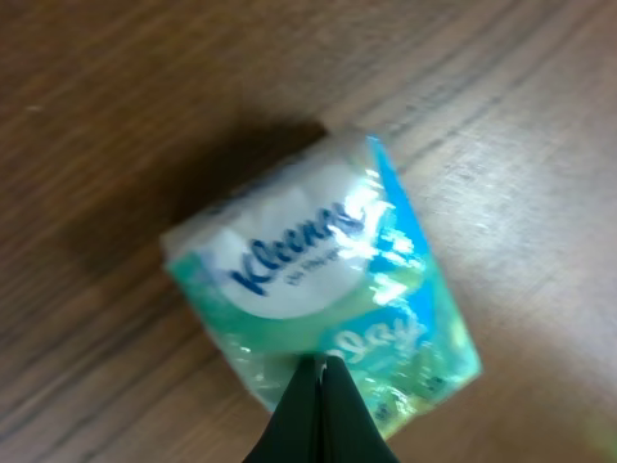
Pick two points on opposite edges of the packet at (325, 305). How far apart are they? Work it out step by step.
Physical size ~ 5.1 cm
Edge pixels: (229, 362), (427, 246)
Size in pixels = sqrt((427 - 229)**2 + (362 - 246)**2) = 229 px
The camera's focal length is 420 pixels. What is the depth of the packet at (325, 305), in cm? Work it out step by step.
Distance = focal length * physical size / size in pixels = 420 * 5.1 / 229 = 9.4 cm
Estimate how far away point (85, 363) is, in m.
0.10
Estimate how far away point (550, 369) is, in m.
0.17
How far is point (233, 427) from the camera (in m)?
0.12
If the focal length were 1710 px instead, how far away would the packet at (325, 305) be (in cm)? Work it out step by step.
Distance = focal length * physical size / size in pixels = 1710 * 5.1 / 229 = 38.1 cm
